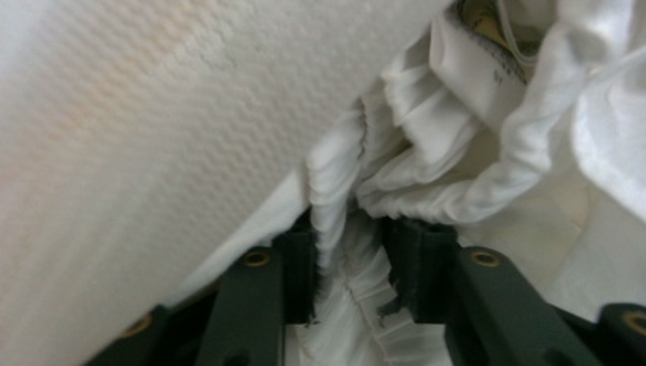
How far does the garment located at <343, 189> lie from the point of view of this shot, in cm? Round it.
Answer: Its depth is about 8 cm.
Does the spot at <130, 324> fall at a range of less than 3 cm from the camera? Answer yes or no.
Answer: no
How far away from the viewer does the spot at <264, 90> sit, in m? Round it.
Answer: Roughly 0.06 m.
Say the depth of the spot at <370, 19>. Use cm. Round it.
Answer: About 6 cm.
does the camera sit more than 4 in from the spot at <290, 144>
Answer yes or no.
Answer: no
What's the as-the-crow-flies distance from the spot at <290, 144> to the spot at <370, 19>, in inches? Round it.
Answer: They're about 1 in apart.
